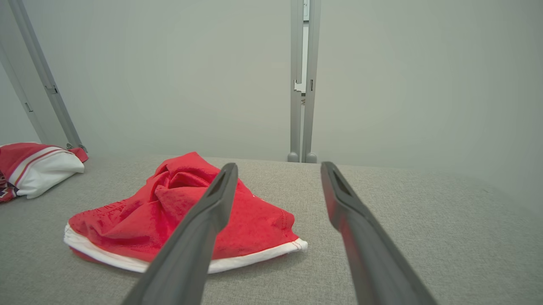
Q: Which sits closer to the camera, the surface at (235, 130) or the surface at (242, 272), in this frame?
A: the surface at (242, 272)
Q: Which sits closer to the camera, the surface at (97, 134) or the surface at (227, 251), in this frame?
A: the surface at (227, 251)
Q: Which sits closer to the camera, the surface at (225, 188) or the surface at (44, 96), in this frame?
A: the surface at (225, 188)
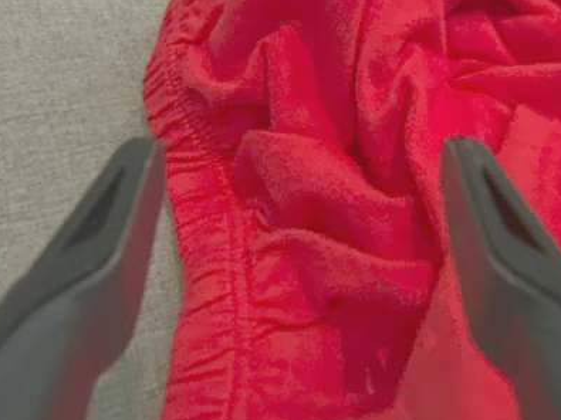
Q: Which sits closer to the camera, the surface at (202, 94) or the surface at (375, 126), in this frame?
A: the surface at (375, 126)
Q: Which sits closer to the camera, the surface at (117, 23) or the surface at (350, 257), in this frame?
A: the surface at (350, 257)
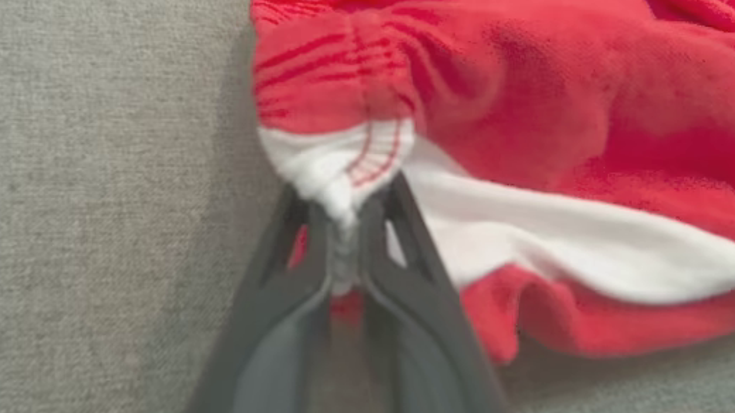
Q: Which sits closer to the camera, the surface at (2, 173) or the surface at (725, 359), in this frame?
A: the surface at (2, 173)
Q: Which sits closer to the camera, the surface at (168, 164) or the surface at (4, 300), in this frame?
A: the surface at (4, 300)
